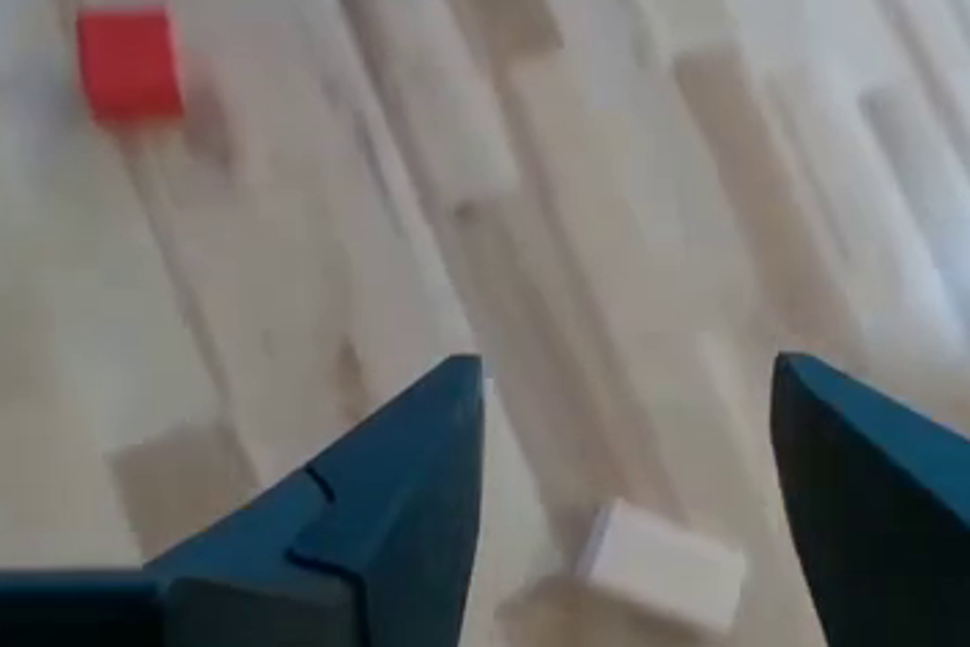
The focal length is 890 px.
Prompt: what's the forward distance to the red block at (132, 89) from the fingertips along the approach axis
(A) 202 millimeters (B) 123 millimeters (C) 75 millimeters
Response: A

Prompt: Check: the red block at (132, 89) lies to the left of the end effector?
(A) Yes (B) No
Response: A

